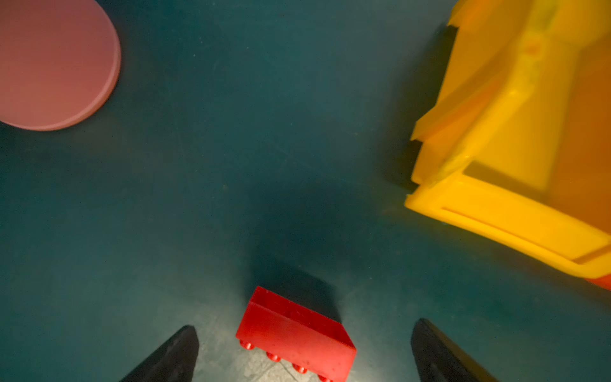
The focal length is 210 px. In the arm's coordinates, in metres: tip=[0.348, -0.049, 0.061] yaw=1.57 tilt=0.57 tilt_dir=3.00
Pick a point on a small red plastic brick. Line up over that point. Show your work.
Small red plastic brick: at (298, 336)
Going straight down, the gripper lands at: (296, 286)
Error right in the image ≈ 0.000 m
Error up in the image ≈ -0.018 m
Image right, in the arm's axes = (cos(yaw), sin(yaw)) = (cos(1.57), sin(1.57)) = (0.001, 1.000)
Image up, in the arm's axes = (-sin(yaw), cos(yaw)) = (-1.000, 0.001)
Move = error right × image right + error up × image up = 0.000 × (0.001, 1.000) + (-0.018) × (-1.000, 0.001) = (0.018, 0.000) m
New position = tip + move = (0.348, -0.049) + (0.018, 0.000) = (0.366, -0.049) m
Length of the move = √(0.018² + 0.000²) = 0.018 m
Already lined up (within 0.02 m)? 0.018 < 0.02, so yes
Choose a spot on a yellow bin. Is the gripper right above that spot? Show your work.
Yellow bin: at (512, 174)
Going straight down, the gripper lands at: (296, 286)
Error right in the image ≈ 0.162 m
Error up in the image ≈ 0.073 m
Image right, in the arm's axes = (cos(yaw), sin(yaw)) = (cos(1.57), sin(1.57)) = (0.001, 1.000)
Image up, in the arm's axes = (-sin(yaw), cos(yaw)) = (-1.000, 0.001)
Move = error right × image right + error up × image up = 0.162 × (0.001, 1.000) + 0.073 × (-1.000, 0.001) = (-0.073, 0.162) m
New position = tip + move = (0.348, -0.049) + (-0.073, 0.162) = (0.275, 0.113) m
Length of the move = √((-0.073)² + 0.162²) = 0.178 m
Lined up (within 0.02 m)? 0.178 ≥ 0.02, so no
